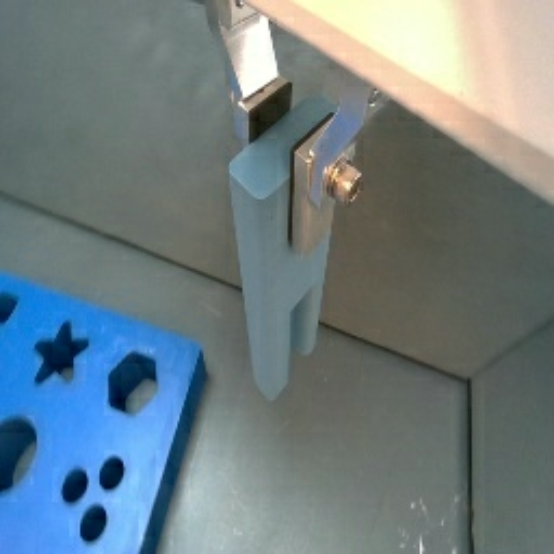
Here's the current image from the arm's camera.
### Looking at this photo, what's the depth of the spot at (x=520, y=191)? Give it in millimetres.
That's 309mm.

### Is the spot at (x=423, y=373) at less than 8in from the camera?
no

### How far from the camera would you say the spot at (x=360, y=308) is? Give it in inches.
14.1in.

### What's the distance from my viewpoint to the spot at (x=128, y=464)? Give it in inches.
About 10.2in.

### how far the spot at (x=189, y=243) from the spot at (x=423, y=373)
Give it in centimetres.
~27.7cm

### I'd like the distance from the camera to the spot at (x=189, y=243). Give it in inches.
It's roughly 15.1in from the lens.

